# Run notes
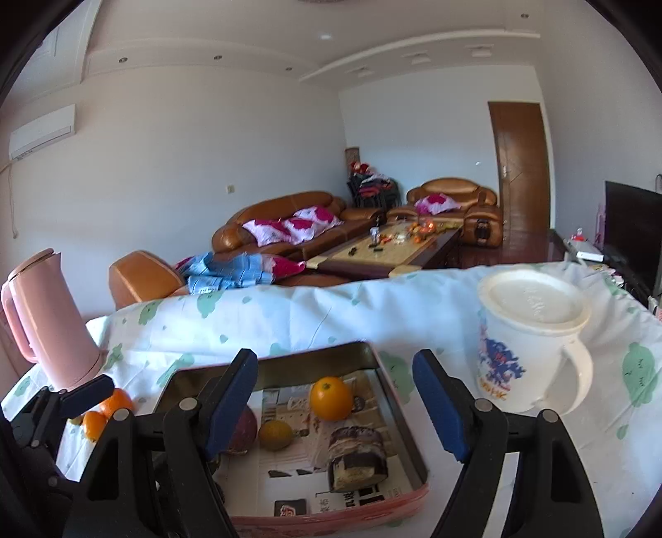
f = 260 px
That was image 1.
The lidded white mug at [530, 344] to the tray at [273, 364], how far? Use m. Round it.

0.2

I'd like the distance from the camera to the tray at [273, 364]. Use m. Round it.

0.2

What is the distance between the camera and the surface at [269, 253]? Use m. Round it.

2.0

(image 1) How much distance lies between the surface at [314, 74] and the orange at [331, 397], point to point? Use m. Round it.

4.4

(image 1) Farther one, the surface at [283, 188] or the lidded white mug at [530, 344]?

surface at [283, 188]

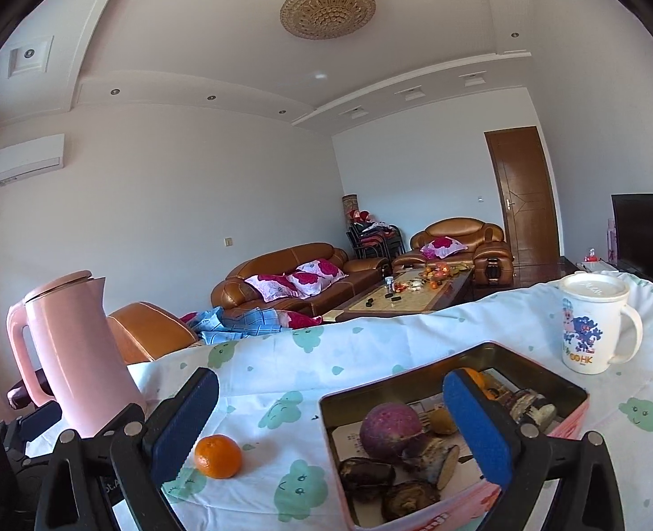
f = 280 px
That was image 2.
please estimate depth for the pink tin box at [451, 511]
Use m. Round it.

0.1

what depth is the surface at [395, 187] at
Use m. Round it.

4.3

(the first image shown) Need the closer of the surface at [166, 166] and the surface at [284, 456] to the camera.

surface at [284, 456]

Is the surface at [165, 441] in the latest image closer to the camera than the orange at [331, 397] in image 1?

yes

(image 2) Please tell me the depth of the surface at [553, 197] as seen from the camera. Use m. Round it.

3.0

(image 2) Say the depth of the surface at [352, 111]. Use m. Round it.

3.8

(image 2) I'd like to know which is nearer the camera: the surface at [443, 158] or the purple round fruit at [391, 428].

purple round fruit at [391, 428]

